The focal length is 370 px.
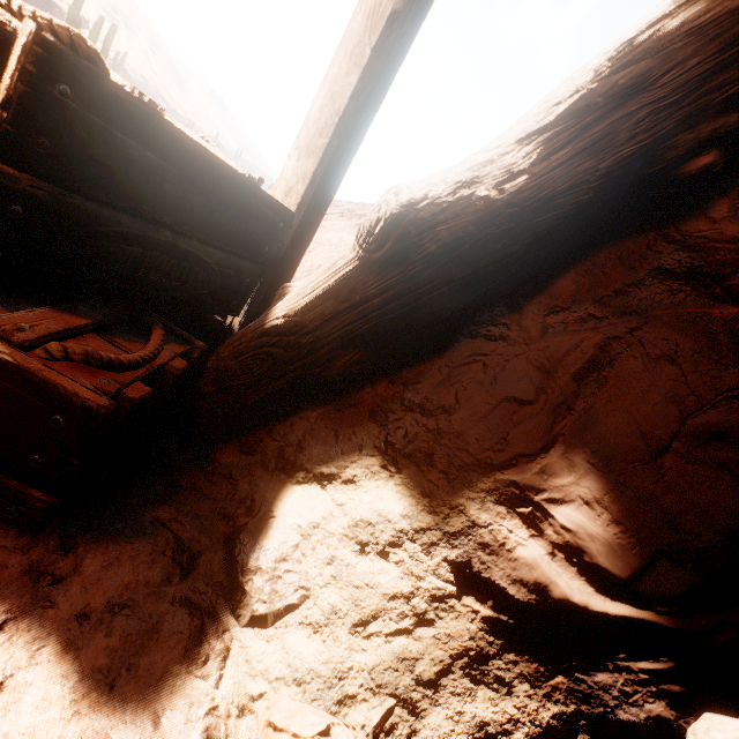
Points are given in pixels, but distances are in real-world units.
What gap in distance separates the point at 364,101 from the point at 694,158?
1318mm

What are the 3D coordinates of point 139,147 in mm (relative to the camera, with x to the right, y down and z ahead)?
(-645, -622, 1034)

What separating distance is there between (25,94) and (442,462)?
54.2 inches

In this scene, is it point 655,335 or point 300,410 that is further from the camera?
point 300,410

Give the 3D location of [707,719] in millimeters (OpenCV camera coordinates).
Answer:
(826, 857, 904)

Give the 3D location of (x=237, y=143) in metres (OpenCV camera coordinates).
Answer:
(-28.56, -48.76, 79.81)

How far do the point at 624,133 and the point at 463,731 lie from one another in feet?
5.46

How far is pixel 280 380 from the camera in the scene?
148 centimetres

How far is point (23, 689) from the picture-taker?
2.52 feet

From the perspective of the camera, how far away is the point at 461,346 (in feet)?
4.44

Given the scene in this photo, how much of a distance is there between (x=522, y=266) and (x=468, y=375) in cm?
44

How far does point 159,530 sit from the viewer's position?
118 cm

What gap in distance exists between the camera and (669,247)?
1086mm

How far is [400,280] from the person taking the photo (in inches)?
47.8

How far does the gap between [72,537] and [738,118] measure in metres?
2.08

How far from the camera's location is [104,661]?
2.87 ft

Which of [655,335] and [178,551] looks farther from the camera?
[178,551]

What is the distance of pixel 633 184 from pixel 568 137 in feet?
0.81

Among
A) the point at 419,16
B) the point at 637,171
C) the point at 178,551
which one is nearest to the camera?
the point at 637,171

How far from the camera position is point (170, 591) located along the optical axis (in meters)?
1.06

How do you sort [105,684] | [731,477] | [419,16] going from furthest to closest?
[419,16] > [731,477] > [105,684]

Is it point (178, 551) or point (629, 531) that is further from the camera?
point (178, 551)

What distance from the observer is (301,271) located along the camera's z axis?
3531mm
